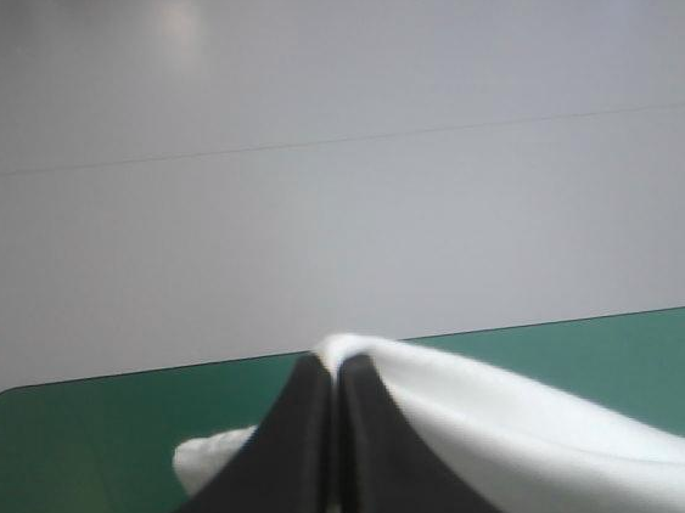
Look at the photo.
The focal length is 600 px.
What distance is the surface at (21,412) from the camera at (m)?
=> about 0.654 m
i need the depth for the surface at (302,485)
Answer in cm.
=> about 7.5 cm
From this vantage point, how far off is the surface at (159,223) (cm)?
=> about 86.5 cm
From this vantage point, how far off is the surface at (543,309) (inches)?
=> about 28.6 in
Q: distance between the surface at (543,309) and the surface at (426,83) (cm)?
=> about 56.2 cm
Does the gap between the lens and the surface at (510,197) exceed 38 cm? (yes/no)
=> yes
